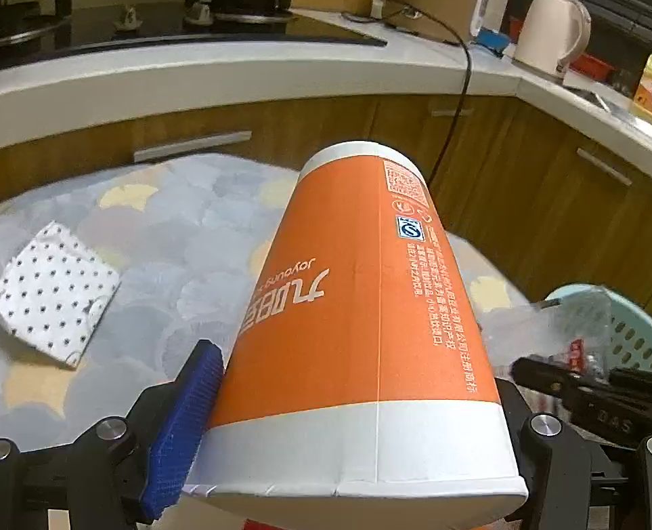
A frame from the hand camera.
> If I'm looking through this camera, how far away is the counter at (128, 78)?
326 millimeters
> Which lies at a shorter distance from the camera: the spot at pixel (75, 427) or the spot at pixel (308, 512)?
the spot at pixel (308, 512)
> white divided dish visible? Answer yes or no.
no
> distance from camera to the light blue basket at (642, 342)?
464 millimeters
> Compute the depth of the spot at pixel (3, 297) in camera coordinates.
191 millimeters
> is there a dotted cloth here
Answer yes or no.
yes
